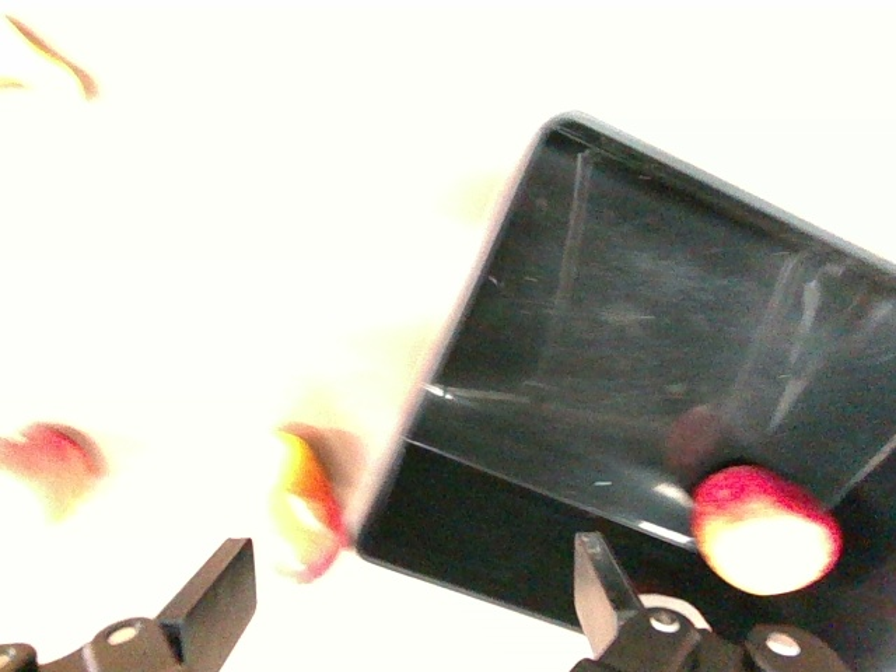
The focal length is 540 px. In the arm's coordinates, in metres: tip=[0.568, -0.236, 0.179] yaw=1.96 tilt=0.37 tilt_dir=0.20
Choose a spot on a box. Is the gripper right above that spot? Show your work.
Box: at (630, 321)
Spot straight below the gripper: (456, 309)
Error right in the picture ≈ 0.107 m
Error up in the picture ≈ -0.007 m
Picture right, in the arm's axes = (cos(yaw), sin(yaw)) = (cos(1.96), sin(1.96)) = (-0.379, 0.925)
Picture up, in the arm's axes = (-sin(yaw), cos(yaw)) = (-0.925, -0.379)
Move = error right × picture right + error up × picture up = 0.107 × (-0.379, 0.925) + (-0.007) × (-0.925, -0.379) = (-0.034, 0.102) m
Goal = tip + move = (0.568, -0.236) + (-0.034, 0.102) = (0.534, -0.134) m
Distance to move = √((-0.034)² + 0.102²) = 0.108 m
Lined up (within 0.02 m)? 0.108 ≥ 0.02, so no
